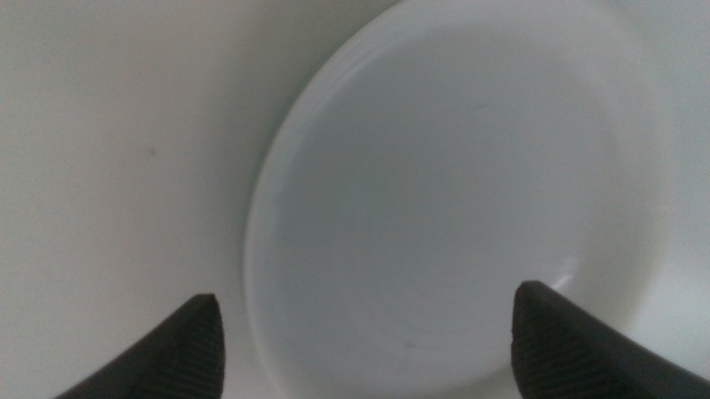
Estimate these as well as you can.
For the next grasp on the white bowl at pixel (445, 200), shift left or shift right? Right.
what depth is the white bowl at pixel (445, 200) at 21.4 centimetres.
